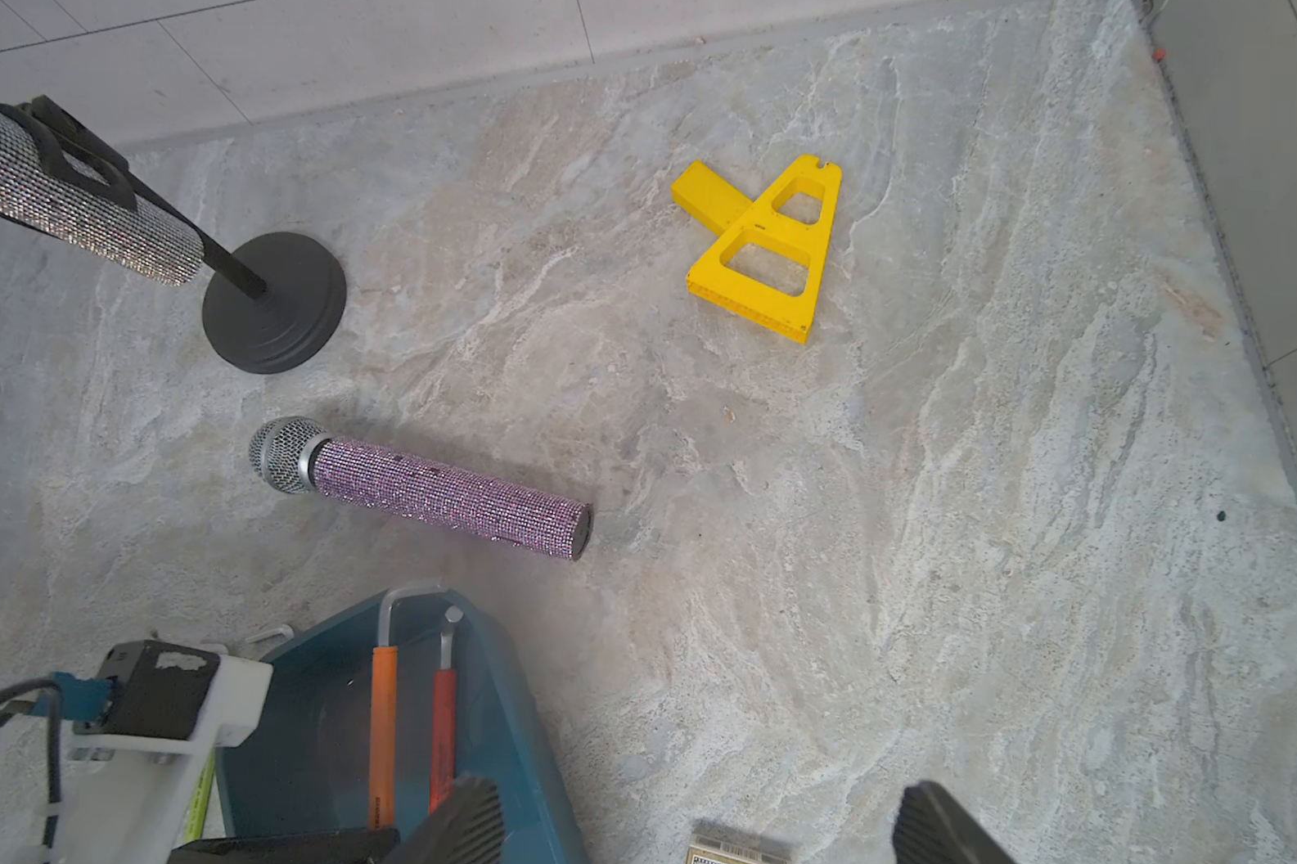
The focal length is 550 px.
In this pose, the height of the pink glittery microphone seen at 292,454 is 4.8 centimetres.
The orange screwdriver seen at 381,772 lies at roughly 32.4 centimetres from the camera.
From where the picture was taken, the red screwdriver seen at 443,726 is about 36.1 centimetres away.
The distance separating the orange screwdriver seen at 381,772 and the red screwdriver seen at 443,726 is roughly 4.3 centimetres.
